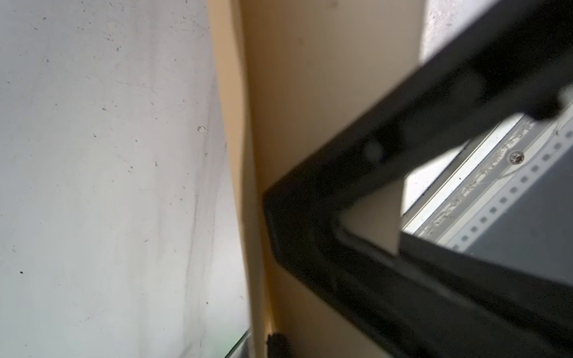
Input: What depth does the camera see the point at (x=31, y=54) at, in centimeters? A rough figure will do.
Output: Approximately 23 centimeters.
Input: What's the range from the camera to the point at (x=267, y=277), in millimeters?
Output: Approximately 88 millimeters.
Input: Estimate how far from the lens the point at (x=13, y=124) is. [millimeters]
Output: Approximately 247 millimeters.
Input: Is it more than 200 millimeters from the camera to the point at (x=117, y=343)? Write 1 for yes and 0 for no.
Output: 1
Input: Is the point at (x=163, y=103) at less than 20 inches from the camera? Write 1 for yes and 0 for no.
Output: 1
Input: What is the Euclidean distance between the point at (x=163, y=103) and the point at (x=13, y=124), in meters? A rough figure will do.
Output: Approximately 0.13 meters.
